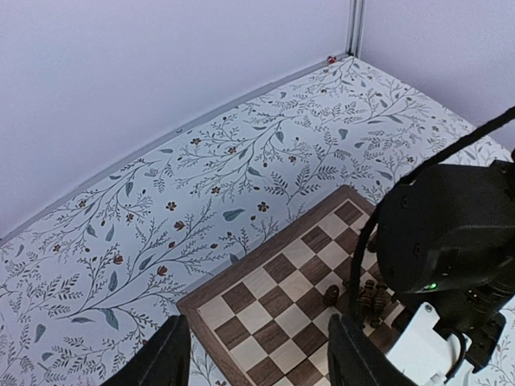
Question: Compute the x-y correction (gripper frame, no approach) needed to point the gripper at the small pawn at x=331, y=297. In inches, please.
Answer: Right: 3.1 in, down: 6.2 in.

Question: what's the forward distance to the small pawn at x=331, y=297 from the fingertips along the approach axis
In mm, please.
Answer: 153 mm.

